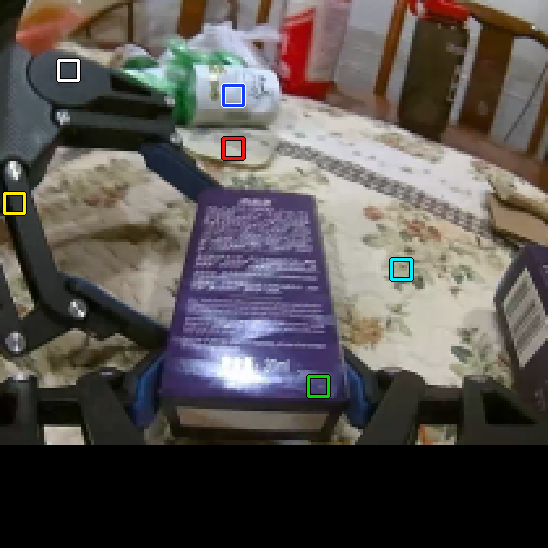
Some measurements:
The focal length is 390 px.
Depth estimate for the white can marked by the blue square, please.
33.9 cm from the camera.
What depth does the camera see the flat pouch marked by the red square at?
Roughly 32.2 cm.
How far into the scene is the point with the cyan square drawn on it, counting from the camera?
22.5 cm from the camera.
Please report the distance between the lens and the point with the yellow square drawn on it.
Approximately 12.7 cm.
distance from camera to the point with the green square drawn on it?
10.4 cm.
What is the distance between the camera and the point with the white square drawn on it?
Close to 16.7 cm.
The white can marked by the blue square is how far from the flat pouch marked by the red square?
They're about 5.5 cm apart.
